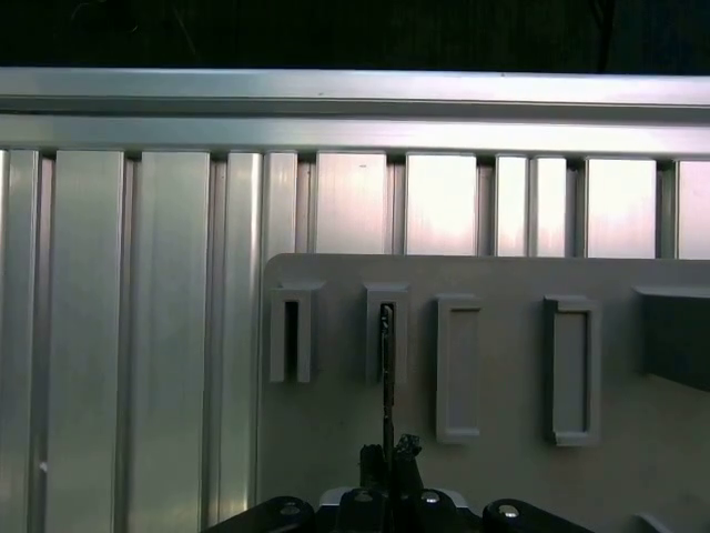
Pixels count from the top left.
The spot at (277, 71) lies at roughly 19 centimetres from the camera.
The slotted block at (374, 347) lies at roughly 18 centimetres from the camera.
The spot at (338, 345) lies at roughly 19 centimetres from the camera.
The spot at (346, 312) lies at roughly 19 centimetres from the camera.
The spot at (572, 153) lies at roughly 19 centimetres from the camera.
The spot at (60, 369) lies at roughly 19 centimetres from the camera.
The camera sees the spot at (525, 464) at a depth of 18 centimetres.
